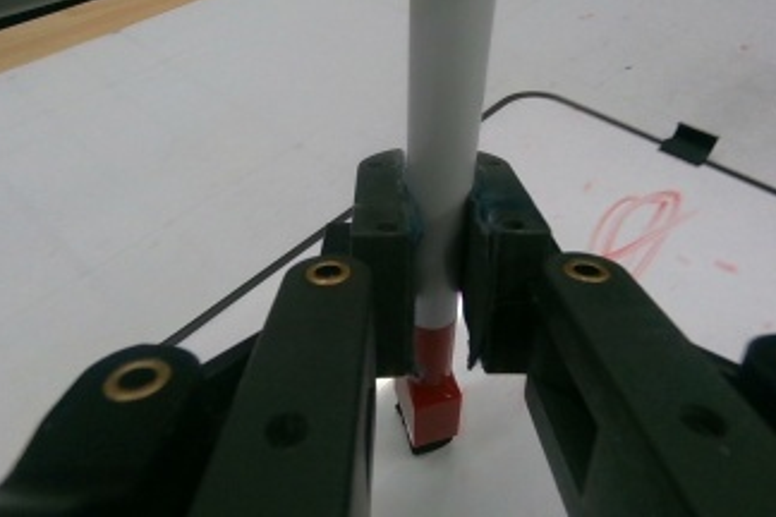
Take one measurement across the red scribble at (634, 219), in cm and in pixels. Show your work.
Actual span ≈ 2.0 cm
Edge pixels: (614, 204), (661, 241)
Span in pixels = √((661 - 614)² + (241 - 204)²) = 60 px
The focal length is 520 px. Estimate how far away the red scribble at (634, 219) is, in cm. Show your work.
Depth = focal length × actual span / span in pixels = 520 × 2.0 / 60 = 17.3 cm
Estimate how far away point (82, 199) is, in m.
0.19
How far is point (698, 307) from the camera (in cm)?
15.3
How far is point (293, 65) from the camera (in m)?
0.26
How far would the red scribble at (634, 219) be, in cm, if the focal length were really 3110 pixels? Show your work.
Depth = focal length × actual span / span in pixels = 3110 × 2.0 / 60 = 103.7 cm
